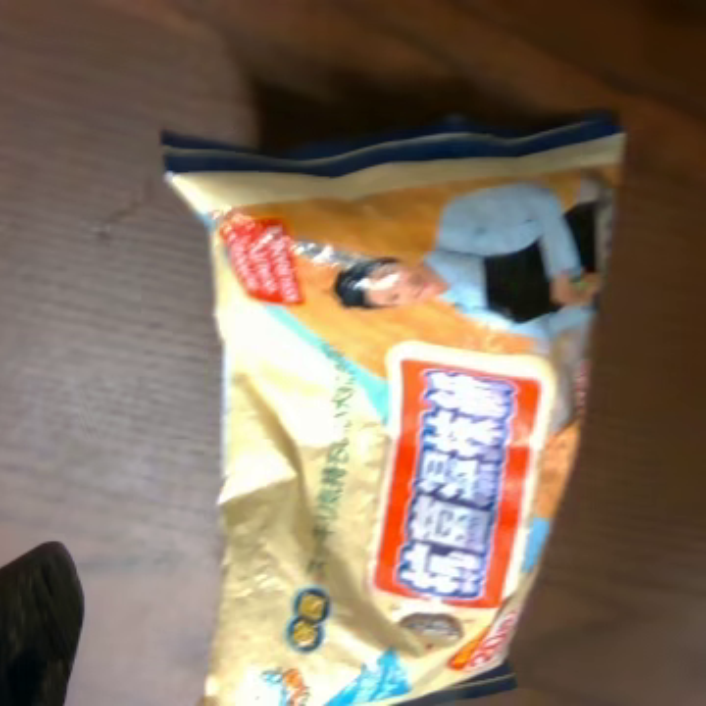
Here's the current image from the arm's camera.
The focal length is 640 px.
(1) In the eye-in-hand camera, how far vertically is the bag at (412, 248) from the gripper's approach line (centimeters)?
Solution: up by 2.8 centimeters
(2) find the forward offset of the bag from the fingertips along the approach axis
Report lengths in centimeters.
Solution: approx. 8.5 centimeters
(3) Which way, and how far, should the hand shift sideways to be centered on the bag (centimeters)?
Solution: right by 0.6 centimeters
